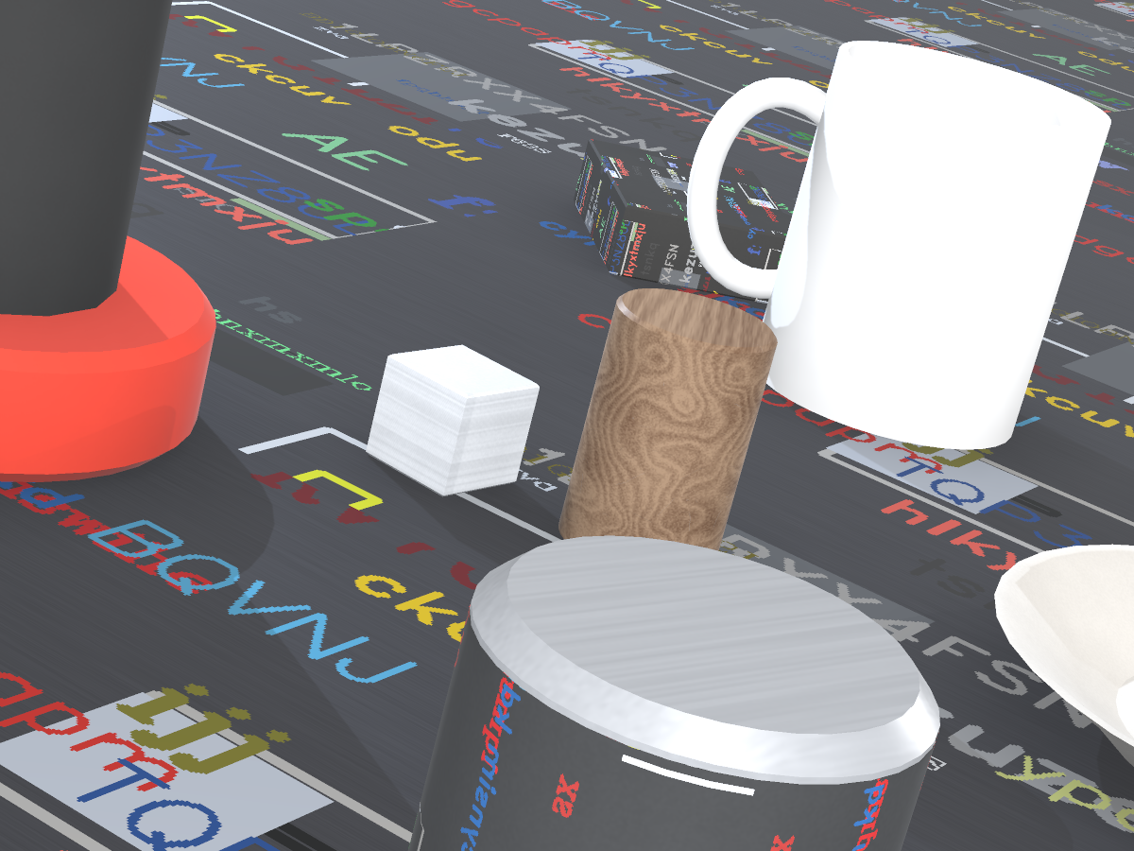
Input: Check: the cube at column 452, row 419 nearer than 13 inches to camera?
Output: No.
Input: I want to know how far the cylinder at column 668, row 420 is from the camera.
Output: 26.7 inches.
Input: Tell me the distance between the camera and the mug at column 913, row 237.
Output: 32.9 inches.
